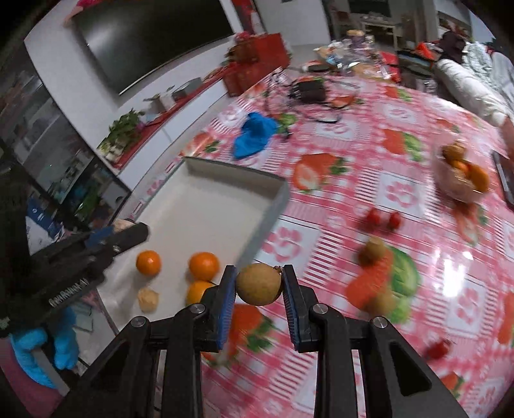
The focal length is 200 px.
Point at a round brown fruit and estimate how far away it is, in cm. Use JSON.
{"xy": [259, 284], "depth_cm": 10.1}
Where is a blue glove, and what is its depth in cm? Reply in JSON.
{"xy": [255, 133], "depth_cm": 34.5}
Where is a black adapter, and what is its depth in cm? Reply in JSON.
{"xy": [310, 90], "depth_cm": 36.2}
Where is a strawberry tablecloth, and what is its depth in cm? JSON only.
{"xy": [402, 180], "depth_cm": 22.2}
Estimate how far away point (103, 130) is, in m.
1.117
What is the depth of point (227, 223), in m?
0.263
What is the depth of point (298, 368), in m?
0.148
